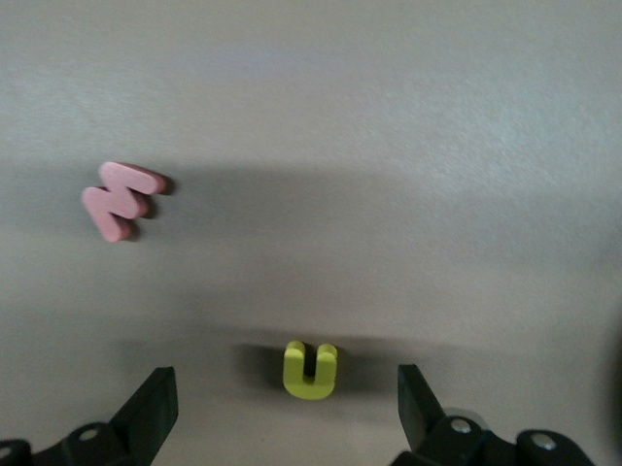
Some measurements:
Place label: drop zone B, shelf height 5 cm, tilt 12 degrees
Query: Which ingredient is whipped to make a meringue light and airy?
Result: Egg whites
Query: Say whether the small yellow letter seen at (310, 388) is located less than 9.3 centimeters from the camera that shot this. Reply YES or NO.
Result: NO.
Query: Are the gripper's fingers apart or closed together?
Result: The gripper's fingers are apart, with a wide gap between them.
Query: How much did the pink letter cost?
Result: I can't tell what the pink letter cost from a photo.
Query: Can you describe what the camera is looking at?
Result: The camera looks at a plain grey surface with two small letter-shaped pieces on it, one pink and one yellow-green. Two black gripper fingers reach in from the bottom edge, and soft shadows fall across the surface.
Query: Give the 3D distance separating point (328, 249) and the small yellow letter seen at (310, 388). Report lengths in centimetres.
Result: 6.2 centimeters.
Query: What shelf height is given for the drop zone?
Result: The shelf height given for drop zone B is 5 cm.
